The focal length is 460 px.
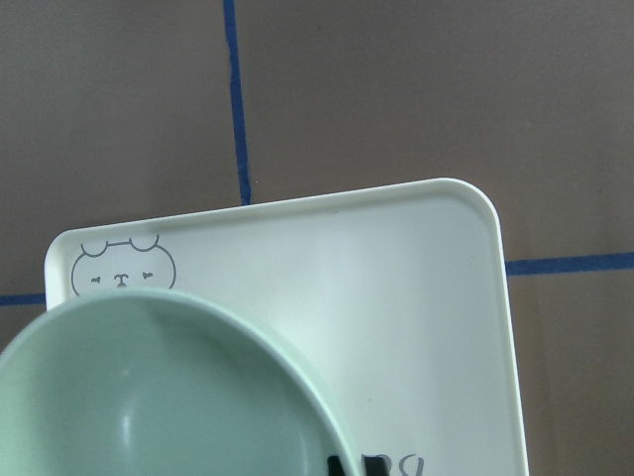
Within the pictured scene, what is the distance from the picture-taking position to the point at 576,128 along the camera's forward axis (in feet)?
0.927

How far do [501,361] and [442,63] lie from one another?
200mm

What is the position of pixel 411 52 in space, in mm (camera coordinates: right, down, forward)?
(65, -128, 317)

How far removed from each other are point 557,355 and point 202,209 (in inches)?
10.80

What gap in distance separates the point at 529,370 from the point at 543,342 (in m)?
0.020

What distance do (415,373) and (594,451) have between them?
0.372ft

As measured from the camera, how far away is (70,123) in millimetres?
422

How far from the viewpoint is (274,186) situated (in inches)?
13.79

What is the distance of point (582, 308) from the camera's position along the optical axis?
11.00 inches

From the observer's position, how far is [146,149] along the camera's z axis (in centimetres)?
39.2

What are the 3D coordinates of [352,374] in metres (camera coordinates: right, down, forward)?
(0.024, 0.098, 0.324)

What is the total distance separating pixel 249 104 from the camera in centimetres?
35.9

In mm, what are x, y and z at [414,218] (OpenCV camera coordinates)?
(66, -12, 312)

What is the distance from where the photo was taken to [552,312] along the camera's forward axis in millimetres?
285

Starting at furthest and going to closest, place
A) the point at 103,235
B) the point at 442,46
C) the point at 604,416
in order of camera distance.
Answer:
the point at 103,235 > the point at 442,46 > the point at 604,416

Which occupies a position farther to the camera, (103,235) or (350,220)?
(103,235)

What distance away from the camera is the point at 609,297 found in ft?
0.901

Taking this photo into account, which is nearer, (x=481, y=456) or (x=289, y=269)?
(x=481, y=456)

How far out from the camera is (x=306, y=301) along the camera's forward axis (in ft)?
1.108

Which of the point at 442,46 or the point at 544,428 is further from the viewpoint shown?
the point at 442,46

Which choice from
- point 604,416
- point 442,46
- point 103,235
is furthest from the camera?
point 103,235

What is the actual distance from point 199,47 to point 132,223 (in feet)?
0.512

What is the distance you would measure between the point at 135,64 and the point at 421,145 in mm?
260
